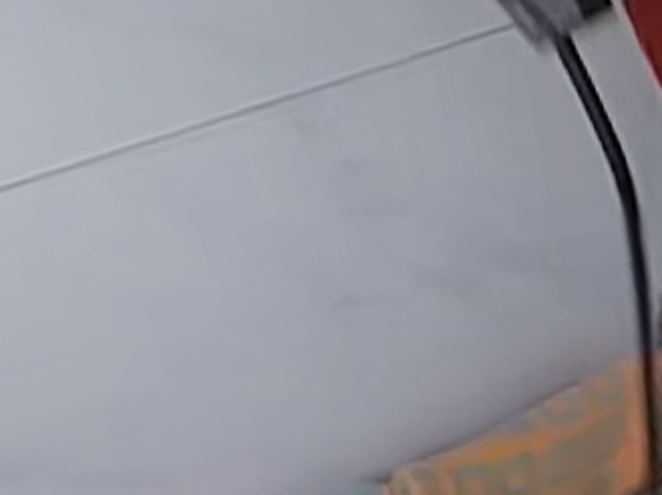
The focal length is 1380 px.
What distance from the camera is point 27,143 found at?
67.8 cm

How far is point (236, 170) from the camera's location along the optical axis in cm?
77.8

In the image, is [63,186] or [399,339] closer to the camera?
[63,186]

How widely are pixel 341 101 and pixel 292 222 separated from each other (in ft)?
0.25

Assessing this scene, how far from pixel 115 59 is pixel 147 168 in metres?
0.09

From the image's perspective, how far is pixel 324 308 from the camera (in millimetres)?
837

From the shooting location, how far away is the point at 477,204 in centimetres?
82.7

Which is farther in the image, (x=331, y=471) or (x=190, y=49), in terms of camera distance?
(x=331, y=471)

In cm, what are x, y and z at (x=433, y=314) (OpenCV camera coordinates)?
(6.4, 4.2, 85.5)

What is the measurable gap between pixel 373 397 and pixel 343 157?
16.3cm

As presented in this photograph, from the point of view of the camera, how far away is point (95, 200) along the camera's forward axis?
29.14 inches

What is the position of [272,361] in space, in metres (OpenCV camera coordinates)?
(-0.035, 0.069, 0.836)

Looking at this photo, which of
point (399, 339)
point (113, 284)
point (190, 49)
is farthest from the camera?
point (399, 339)

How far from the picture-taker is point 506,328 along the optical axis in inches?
34.12

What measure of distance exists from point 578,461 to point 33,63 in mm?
469

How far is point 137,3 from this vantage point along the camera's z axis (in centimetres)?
67.4

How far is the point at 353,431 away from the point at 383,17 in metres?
0.29

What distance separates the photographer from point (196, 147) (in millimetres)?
761

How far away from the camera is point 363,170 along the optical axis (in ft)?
2.64

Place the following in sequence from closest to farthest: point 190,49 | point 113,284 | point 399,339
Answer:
point 190,49 → point 113,284 → point 399,339

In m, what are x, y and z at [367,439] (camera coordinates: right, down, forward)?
(0.023, 0.123, 0.879)

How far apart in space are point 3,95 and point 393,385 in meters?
0.32
